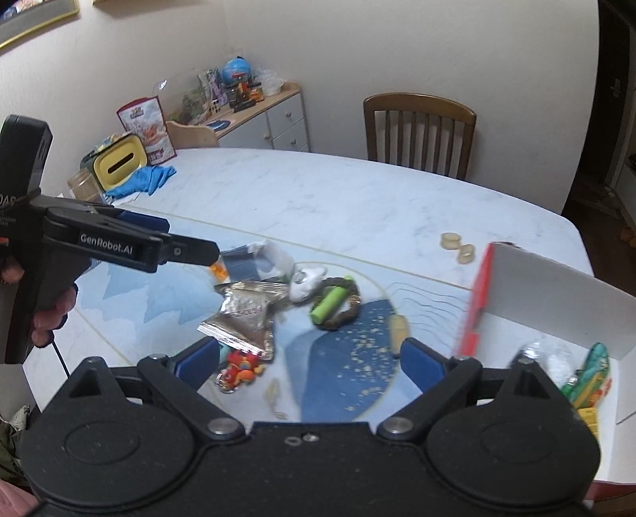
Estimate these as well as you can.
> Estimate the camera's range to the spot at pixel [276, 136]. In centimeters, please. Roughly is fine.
114
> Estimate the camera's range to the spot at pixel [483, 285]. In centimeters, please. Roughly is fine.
24
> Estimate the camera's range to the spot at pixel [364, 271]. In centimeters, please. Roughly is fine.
42
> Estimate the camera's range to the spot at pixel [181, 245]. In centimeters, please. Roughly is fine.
20
